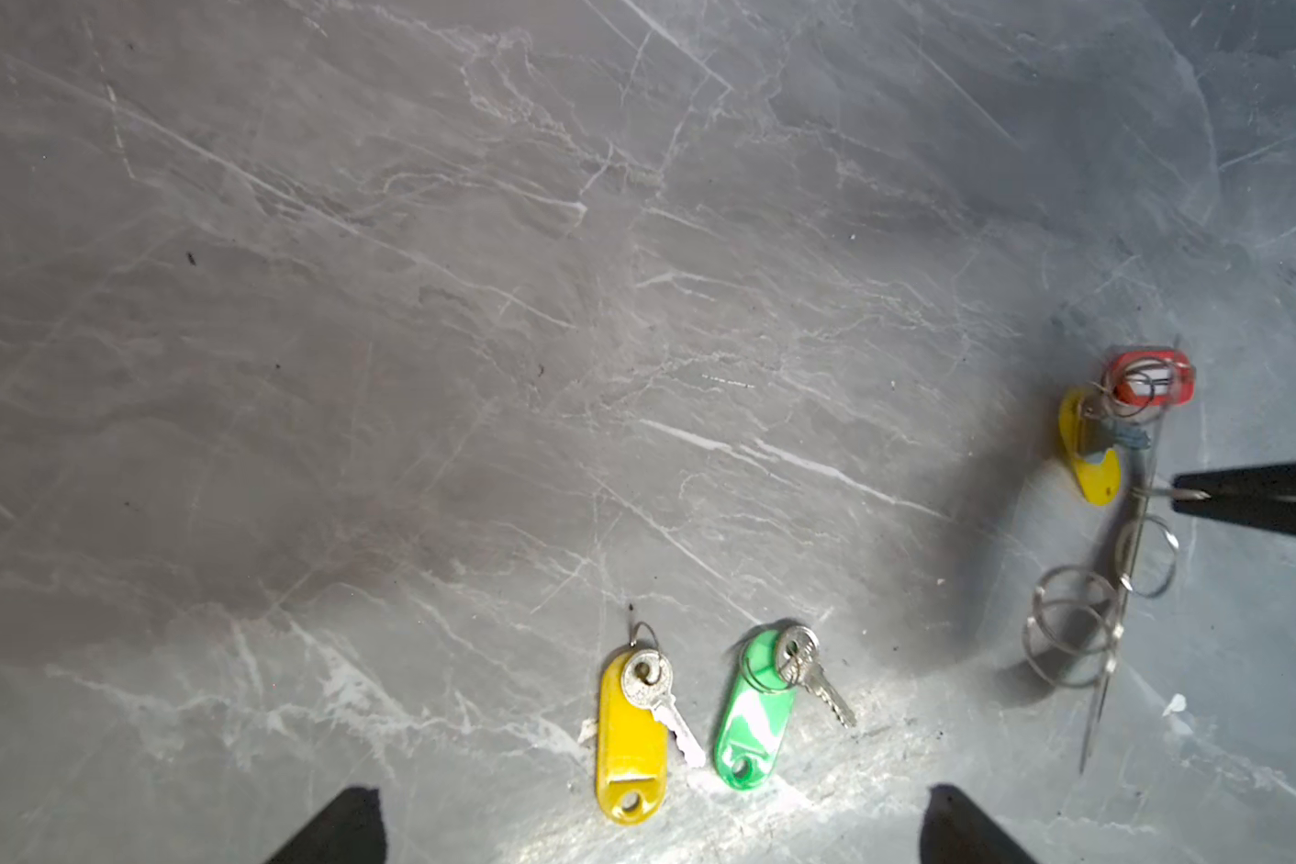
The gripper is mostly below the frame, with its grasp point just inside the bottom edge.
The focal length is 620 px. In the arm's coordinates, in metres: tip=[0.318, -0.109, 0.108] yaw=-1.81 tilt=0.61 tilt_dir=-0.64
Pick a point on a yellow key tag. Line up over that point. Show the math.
Yellow key tag: pixel (629, 734)
Going straight down, the gripper lands at: (561, 678)
Offset right in the image ~ 0.021 m
Offset up in the image ~ -0.018 m
Image right, in the arm's axes = (cos(yaw), sin(yaw)) = (cos(-1.81), sin(-1.81)) = (-0.237, -0.972)
Image up, in the arm's axes = (-sin(yaw), cos(yaw)) = (0.972, -0.237)
Move = offset right * image right + offset up * image up = 0.021 * (-0.237, -0.972) + (-0.018) * (0.972, -0.237) = (-0.022, -0.016) m
Target = tip + move = (0.318, -0.109) + (-0.022, -0.016) = (0.296, -0.125) m
Length of the move = sqrt((-0.022)**2 + (-0.016)**2) = 0.027 m
Lined up already (within 0.02 m)? 0.027 >= 0.02, so no
